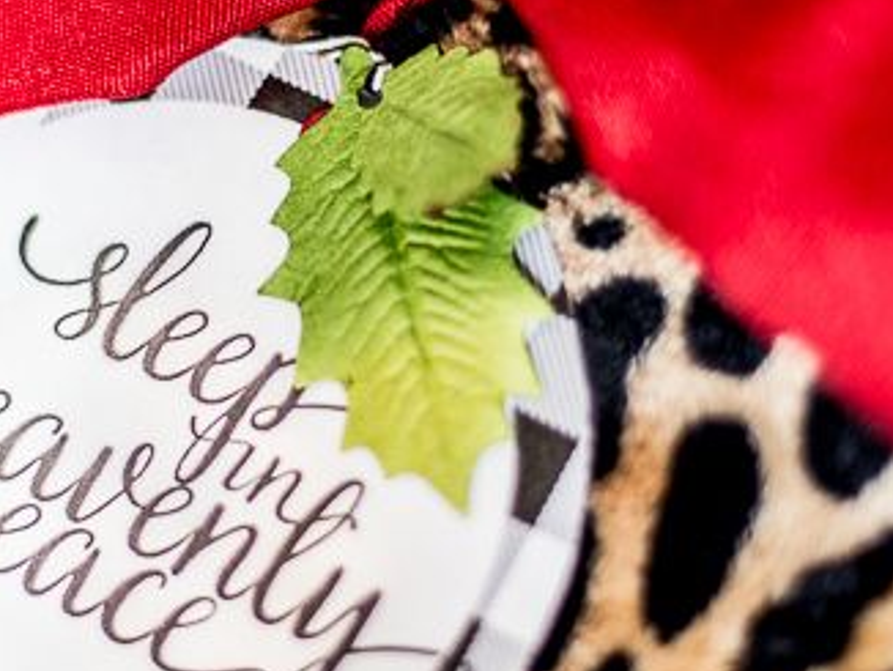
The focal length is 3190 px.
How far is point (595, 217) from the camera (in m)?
0.24
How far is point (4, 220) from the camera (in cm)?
25.1
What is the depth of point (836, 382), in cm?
22.3
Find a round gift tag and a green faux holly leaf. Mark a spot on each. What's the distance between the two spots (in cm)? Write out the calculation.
Round gift tag: at (138, 510), depth ≈ 24.1 cm
Green faux holly leaf: at (412, 267), depth ≈ 23.5 cm
Gap in the image plane ≈ 2.8 cm
Depth gap = 24.1 − 23.5 = 0.6 cm
Distance = √(gap in the image plane² + depth gap²) = √(2.8² + 0.6²) = 2.9 cm
